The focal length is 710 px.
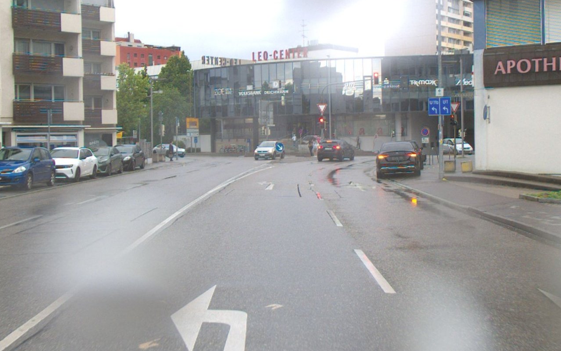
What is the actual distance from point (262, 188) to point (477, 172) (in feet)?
36.7

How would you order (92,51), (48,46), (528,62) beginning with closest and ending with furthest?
(528,62)
(48,46)
(92,51)

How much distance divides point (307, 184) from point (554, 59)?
1144cm

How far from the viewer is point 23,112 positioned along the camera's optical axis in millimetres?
43989

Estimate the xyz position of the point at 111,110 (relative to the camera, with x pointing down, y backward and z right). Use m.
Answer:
(-5.28, -59.76, -14.39)

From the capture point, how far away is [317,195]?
2089 cm

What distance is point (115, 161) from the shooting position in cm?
3744

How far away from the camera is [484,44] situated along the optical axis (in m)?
30.2

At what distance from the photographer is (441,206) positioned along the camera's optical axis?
57.3ft

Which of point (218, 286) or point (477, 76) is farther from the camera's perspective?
point (477, 76)

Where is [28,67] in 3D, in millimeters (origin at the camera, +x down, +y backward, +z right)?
(-6435, -44079, -15816)

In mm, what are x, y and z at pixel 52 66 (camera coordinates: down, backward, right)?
(-7020, -47207, -15315)

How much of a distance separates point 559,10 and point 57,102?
33.0 meters

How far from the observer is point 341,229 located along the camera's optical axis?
1273 cm

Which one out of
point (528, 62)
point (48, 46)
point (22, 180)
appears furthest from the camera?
point (48, 46)

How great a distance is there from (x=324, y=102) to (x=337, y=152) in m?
11.1

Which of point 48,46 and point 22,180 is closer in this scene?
point 22,180

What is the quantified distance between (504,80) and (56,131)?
2905cm

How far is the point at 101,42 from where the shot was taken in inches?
2318

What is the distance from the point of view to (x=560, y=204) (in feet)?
54.1

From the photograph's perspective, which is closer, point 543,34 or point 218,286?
point 218,286

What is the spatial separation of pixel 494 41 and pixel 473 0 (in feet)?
6.57

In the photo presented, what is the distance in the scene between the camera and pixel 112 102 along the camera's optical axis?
6065cm
